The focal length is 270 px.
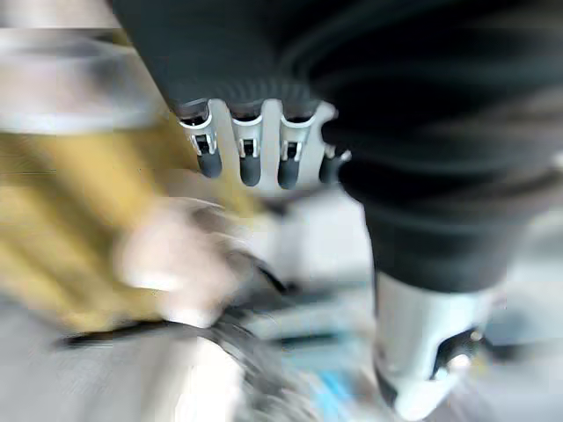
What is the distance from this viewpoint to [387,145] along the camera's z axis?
0.195 ft

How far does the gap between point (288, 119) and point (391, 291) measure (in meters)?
0.114

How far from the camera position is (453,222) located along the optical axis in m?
0.062

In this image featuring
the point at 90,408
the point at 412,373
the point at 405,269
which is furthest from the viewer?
the point at 90,408

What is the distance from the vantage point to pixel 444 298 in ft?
0.373

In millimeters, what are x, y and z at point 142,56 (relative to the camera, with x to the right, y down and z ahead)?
(-38, -46, 73)

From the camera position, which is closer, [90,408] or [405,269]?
[405,269]

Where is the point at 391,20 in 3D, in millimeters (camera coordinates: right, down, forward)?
(18, -36, 46)

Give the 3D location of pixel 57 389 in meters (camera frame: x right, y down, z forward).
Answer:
(-0.562, 0.398, 0.668)

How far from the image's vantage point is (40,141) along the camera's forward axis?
18.29 inches

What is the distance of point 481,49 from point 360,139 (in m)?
0.028

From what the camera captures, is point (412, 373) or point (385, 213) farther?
point (412, 373)

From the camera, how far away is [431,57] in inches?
1.81

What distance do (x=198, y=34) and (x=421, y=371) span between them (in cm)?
18.5

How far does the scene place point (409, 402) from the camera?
183 millimetres

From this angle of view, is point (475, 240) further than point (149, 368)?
No

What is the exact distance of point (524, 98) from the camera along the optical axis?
45 millimetres

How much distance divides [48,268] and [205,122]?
733mm

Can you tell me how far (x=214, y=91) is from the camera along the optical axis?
3.49 inches

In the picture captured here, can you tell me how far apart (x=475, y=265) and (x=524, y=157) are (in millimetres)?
38

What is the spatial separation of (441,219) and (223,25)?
2.61 inches

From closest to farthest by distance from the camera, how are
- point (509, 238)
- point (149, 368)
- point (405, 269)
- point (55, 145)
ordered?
point (509, 238) → point (405, 269) → point (55, 145) → point (149, 368)

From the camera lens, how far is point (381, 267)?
121 millimetres
